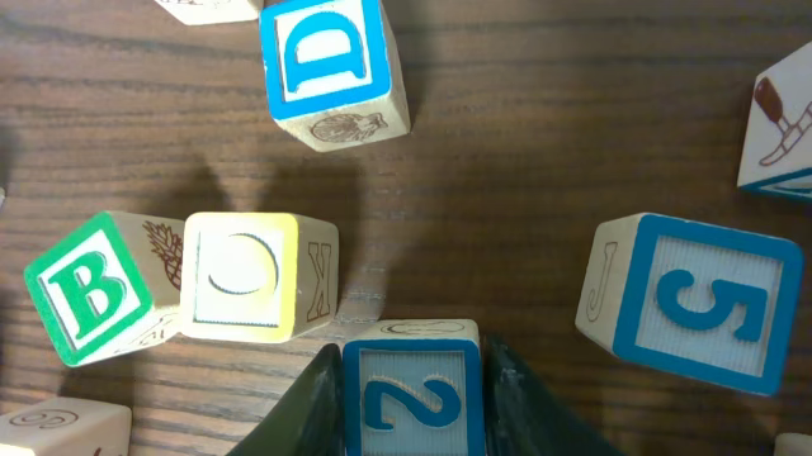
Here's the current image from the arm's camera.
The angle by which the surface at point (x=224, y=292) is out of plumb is 84°.
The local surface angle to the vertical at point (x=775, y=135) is 0°.
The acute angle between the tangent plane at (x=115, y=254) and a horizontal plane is 1°.
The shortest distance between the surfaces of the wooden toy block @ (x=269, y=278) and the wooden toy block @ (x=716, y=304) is 6.3 centimeters.
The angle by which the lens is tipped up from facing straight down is 10°.
